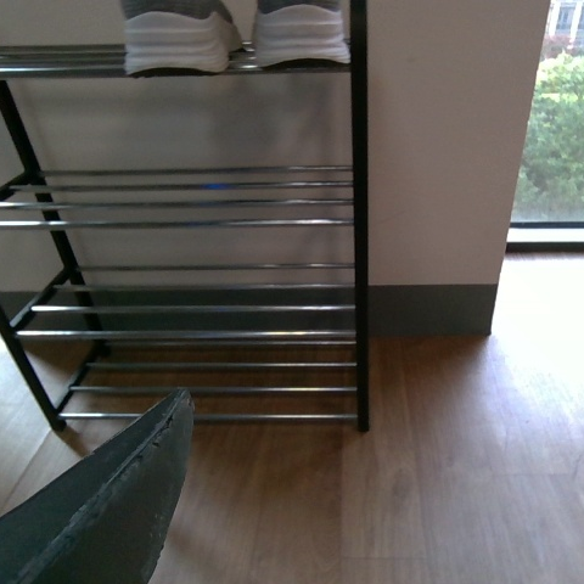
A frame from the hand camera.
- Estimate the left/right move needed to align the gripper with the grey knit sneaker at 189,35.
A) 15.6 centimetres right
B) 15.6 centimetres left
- B
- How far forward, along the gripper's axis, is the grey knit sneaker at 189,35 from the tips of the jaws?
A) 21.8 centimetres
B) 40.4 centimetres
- B
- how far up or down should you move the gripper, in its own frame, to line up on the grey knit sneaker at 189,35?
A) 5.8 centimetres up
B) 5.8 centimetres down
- A
